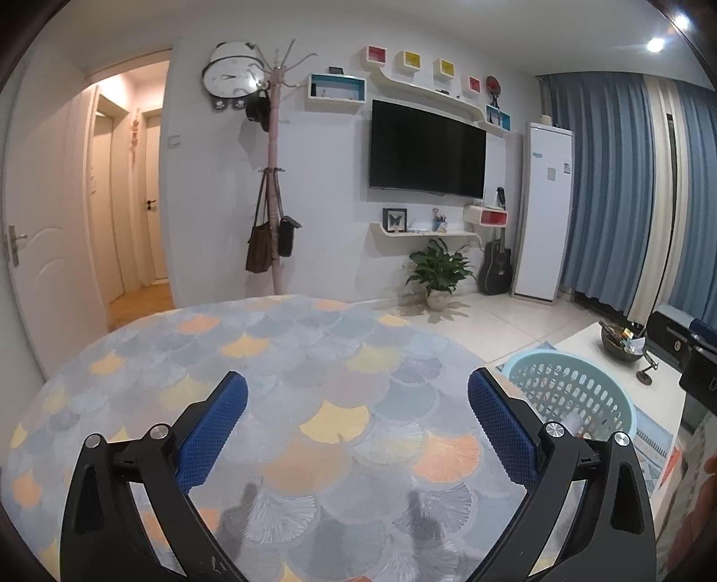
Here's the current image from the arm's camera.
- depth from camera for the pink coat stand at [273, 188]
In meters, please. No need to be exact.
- Close to 1.3 m.
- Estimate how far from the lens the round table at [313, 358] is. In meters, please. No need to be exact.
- It's 0.3 m away.
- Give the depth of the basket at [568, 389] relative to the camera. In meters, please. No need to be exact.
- I'd estimate 0.4 m.
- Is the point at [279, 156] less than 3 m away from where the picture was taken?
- yes
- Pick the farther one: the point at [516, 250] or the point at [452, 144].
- It's the point at [516, 250].
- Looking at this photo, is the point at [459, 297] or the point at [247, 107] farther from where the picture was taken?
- The point at [459, 297], it's more distant.
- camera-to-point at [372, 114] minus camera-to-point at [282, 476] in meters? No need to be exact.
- Something like 1.3 m.
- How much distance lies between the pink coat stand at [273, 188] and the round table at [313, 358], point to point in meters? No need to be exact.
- Estimated: 1.3 m.
